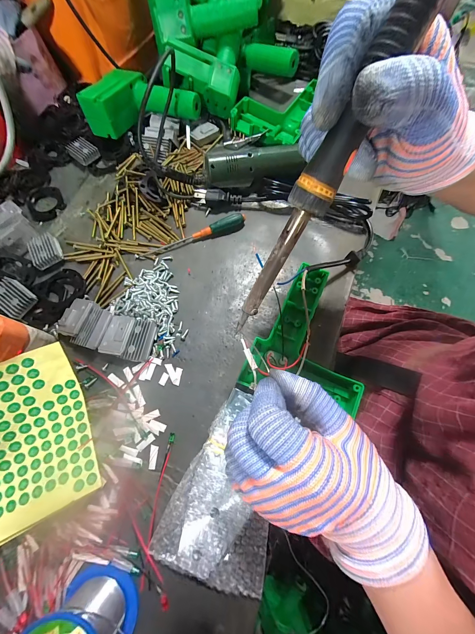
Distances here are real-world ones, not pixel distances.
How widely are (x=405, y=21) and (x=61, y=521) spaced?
41.1cm

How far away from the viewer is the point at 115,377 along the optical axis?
276 millimetres

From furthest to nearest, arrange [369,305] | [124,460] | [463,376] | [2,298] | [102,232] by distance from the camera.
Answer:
[369,305], [102,232], [2,298], [124,460], [463,376]

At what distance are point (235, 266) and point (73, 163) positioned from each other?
0.325m

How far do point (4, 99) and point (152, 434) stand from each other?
0.474 m

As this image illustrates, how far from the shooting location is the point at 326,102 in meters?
0.121

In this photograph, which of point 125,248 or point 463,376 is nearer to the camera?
point 463,376

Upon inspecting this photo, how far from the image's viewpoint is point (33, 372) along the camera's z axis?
0.246 meters

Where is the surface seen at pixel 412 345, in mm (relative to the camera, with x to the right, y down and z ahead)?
(241, 39, 340)

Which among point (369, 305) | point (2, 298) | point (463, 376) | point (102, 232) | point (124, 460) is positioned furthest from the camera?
point (369, 305)

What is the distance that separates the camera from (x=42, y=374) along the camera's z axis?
0.251 meters

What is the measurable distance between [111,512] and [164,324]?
7.45 inches

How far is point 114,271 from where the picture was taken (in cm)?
32.3

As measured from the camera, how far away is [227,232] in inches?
13.42

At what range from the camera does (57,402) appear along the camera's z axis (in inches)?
10.12

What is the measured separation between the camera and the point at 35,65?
404mm

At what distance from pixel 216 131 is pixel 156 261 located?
0.837 feet

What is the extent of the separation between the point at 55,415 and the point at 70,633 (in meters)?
0.161

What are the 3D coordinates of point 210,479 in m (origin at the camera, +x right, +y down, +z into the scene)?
(-0.023, 0.141, 0.214)

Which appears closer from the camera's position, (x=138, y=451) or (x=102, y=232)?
(x=138, y=451)

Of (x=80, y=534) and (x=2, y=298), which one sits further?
(x=2, y=298)

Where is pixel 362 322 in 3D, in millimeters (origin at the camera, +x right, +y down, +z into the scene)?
(219, 9, 432)

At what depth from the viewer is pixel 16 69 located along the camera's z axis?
36.3 cm
